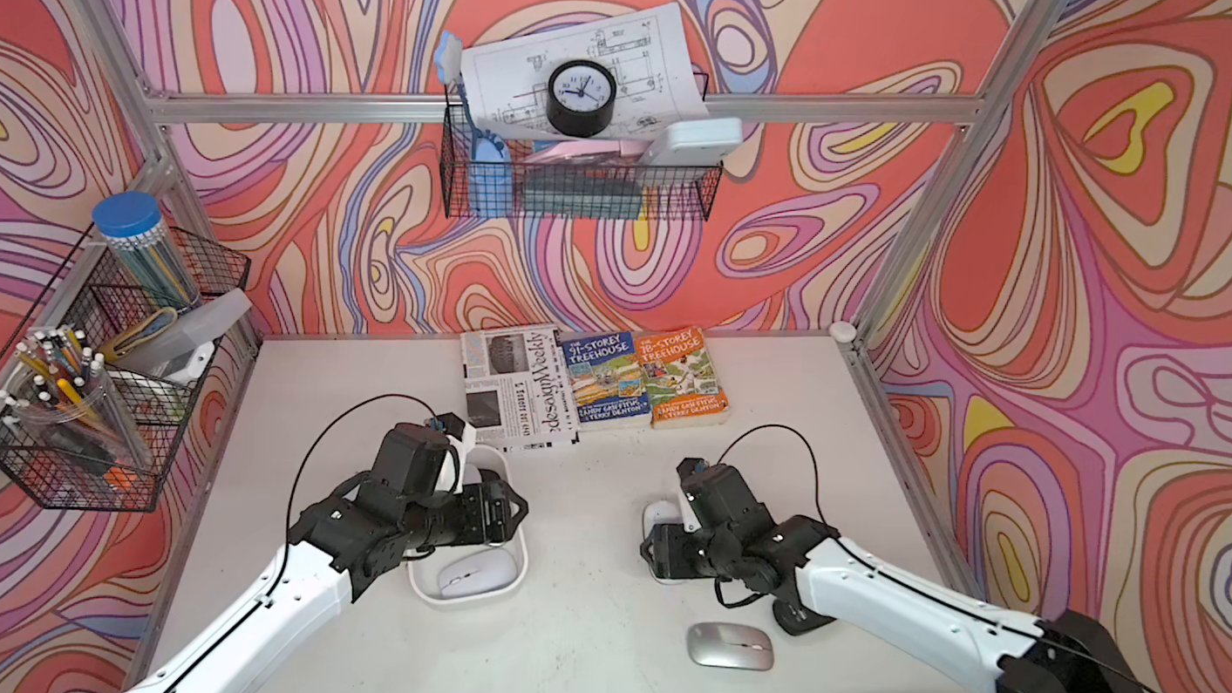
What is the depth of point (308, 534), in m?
0.542
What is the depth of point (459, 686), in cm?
83.7
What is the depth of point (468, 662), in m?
0.848
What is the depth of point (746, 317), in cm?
124.6
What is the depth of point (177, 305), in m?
0.793
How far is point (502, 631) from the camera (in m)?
0.881
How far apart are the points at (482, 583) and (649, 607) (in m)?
0.236
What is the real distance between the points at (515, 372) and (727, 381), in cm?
38.6
